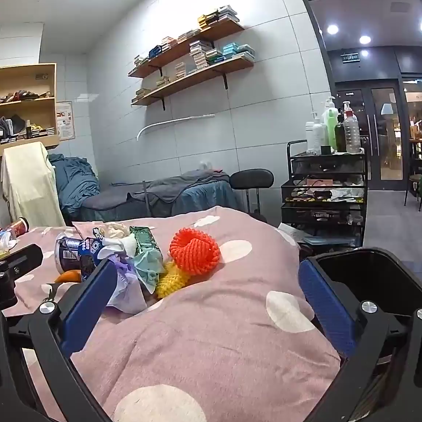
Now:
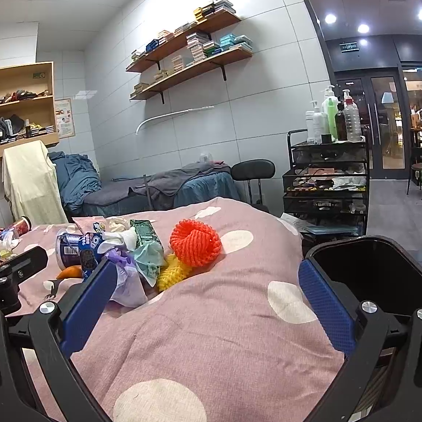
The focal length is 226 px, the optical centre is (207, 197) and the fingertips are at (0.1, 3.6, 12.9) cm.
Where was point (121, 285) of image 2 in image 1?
[121, 291]
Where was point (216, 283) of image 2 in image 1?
[215, 292]
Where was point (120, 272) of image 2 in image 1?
[120, 278]
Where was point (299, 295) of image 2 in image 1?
[296, 305]
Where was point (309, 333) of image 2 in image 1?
[306, 342]
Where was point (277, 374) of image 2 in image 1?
[275, 381]
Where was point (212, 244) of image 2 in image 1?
[212, 253]
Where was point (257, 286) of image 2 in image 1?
[256, 295]
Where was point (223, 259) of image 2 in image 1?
[222, 268]
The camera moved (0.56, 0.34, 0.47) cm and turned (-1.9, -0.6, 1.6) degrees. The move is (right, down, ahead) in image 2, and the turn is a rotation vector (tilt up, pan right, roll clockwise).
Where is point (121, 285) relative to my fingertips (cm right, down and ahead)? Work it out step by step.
Same point in image 1: (121, 291)
Lens distortion: too large to triangulate
Depth ≈ 24.2 cm
Right of the camera ≈ -10.4 cm
Down from the camera ≈ 10.5 cm
Offset = (right, down, depth) - fingertips = (-10.4, 10.5, 24.2) - (0.1, 3.6, 12.9) = (-10.5, 6.9, 11.3) cm
Would the fingertips close on that exact spot? no
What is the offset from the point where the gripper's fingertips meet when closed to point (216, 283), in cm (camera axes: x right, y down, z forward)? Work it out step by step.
Same point in image 1: (215, 292)
Lens distortion: small
Without the rotation = (215, 292) rotated by (1.9, 0.6, -1.6) degrees = (220, 283)
Disparity in x = 220 - 216 = 4 px, too small to triangulate
Depth ≈ 25.8 cm
Right of the camera ≈ 1.0 cm
Down from the camera ≈ 10.3 cm
Offset = (right, down, depth) - fingertips = (1.0, 10.3, 25.8) - (0.1, 3.6, 12.9) = (0.9, 6.7, 12.9) cm
Would the fingertips close on that exact spot? no
